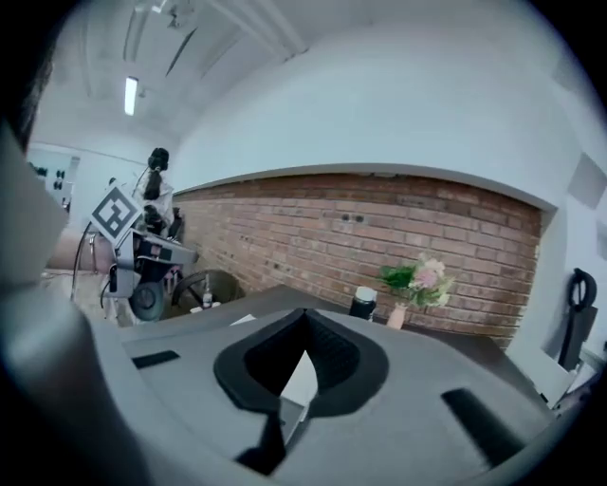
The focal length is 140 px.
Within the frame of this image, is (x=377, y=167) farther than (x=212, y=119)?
No

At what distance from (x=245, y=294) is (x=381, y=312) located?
961 millimetres

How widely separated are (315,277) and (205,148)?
76.20 inches

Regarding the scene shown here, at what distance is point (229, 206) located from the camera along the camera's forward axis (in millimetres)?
1215

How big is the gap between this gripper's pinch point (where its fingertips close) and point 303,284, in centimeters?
73.4

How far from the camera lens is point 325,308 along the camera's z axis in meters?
0.631

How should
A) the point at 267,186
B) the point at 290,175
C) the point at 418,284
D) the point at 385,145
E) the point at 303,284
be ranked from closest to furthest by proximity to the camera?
the point at 418,284 < the point at 385,145 < the point at 303,284 < the point at 290,175 < the point at 267,186

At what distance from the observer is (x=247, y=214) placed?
3.560 ft

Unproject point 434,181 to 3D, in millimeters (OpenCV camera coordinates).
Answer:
(601, -265, 507)

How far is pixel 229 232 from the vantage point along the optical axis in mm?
1188

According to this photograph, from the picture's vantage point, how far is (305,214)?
2.713ft

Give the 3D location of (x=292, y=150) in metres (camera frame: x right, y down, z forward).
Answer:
(-0.073, -0.492, 0.726)

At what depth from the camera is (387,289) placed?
598 mm

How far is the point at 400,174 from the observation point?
54.8 centimetres

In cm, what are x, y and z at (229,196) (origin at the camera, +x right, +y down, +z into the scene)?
(-73.0, -40.5, 124.1)

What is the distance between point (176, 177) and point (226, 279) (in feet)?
7.606

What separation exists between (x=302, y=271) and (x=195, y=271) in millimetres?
1574

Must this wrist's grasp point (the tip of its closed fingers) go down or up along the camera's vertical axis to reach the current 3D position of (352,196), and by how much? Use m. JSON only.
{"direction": "up", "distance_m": 0.267}

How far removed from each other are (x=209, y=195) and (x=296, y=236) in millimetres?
1347

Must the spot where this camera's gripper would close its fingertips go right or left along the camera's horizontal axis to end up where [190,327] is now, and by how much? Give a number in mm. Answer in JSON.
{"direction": "left", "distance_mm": 350}

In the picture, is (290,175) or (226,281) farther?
(226,281)

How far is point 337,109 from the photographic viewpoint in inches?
23.59

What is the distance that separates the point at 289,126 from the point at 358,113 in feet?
1.356

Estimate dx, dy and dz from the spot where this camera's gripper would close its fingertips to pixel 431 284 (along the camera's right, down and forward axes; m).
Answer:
(0.390, 0.087, 0.238)

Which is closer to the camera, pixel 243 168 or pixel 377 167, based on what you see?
pixel 377 167

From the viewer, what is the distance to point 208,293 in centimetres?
92.2

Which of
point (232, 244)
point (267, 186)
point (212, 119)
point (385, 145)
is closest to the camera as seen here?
point (385, 145)
